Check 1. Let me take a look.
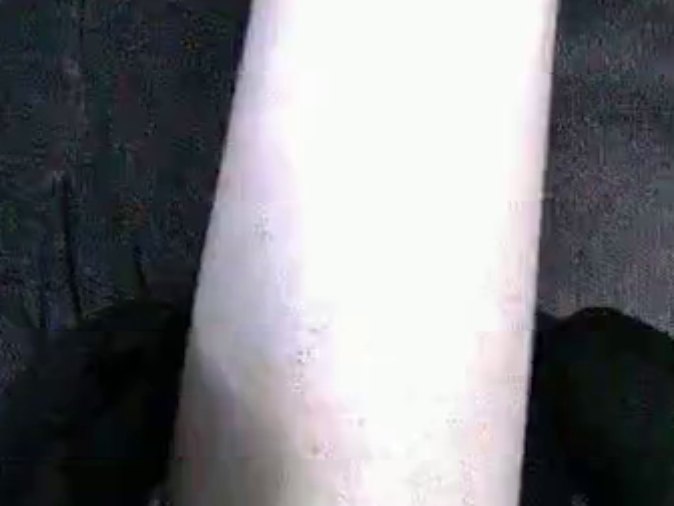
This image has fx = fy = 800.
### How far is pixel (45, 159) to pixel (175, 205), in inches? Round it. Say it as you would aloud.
one inch

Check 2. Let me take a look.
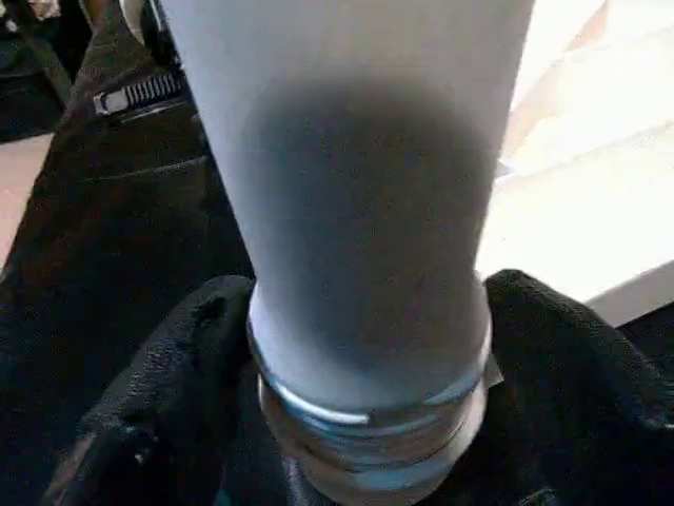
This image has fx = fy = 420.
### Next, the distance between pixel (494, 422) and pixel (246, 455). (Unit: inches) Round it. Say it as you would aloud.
three inches

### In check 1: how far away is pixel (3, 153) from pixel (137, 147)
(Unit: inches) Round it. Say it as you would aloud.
one inch

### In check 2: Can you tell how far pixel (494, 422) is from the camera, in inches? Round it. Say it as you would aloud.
six inches

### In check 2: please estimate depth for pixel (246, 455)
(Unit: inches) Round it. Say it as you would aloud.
six inches

